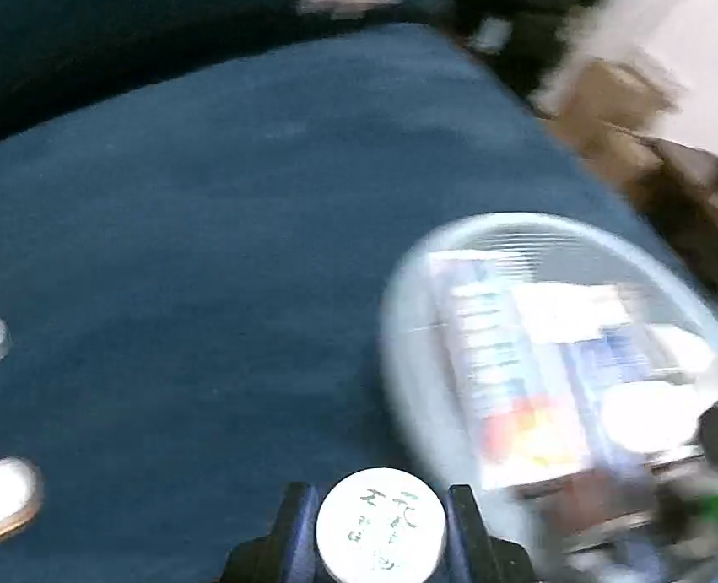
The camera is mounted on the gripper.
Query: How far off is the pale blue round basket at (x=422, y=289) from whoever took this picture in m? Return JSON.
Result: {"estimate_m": 0.272}
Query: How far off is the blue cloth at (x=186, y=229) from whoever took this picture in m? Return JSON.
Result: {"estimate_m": 0.365}
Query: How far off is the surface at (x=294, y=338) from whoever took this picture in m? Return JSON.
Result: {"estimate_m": 0.321}
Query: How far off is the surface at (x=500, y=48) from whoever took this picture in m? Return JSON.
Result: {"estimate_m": 1.505}
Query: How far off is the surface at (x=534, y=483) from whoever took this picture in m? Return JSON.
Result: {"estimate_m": 0.206}
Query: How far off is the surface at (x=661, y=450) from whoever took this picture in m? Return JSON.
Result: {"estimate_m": 0.208}
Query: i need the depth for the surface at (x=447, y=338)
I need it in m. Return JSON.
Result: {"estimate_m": 0.251}
